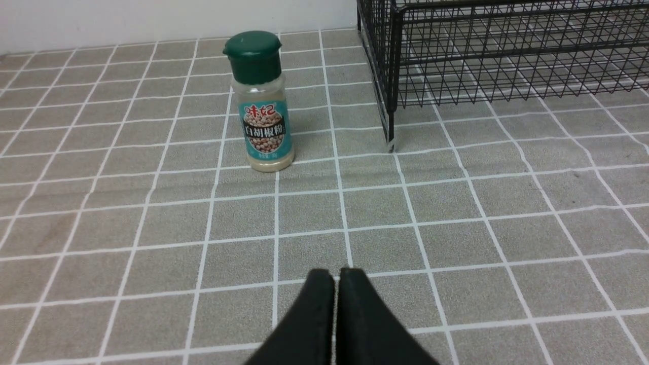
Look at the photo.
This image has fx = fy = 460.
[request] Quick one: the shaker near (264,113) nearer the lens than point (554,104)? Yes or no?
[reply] yes
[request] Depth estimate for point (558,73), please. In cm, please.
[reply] 47 centimeters
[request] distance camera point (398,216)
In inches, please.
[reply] 13 inches
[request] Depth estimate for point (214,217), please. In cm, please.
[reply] 34 centimeters
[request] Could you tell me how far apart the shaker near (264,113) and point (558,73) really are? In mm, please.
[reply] 321 millimeters
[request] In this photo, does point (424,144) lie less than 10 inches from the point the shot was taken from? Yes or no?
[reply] no
